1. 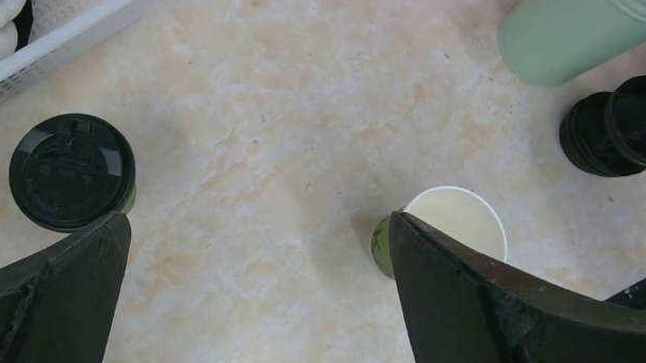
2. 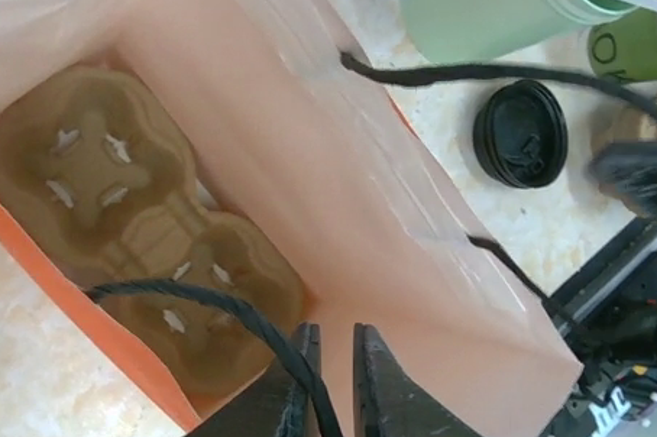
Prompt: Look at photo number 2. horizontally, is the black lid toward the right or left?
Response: right

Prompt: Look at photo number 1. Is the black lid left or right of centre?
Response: left

